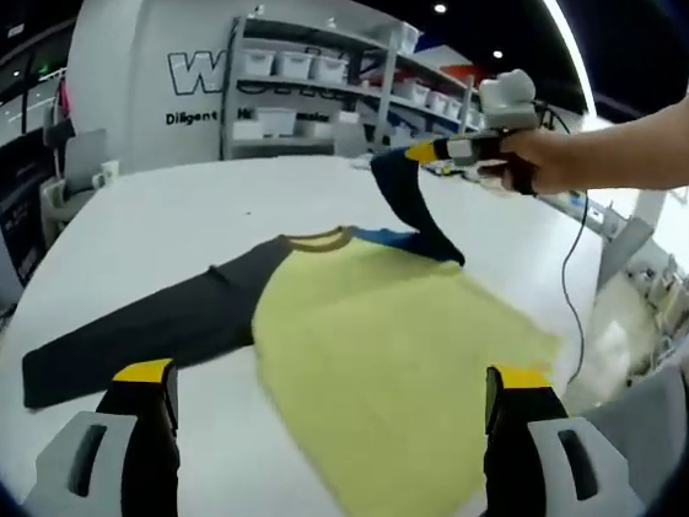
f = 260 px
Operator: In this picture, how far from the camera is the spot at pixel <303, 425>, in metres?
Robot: 0.181
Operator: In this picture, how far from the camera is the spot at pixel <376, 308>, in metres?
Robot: 0.322
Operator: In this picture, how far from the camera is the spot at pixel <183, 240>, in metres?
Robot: 0.391
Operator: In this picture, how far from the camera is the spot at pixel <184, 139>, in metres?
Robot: 2.004
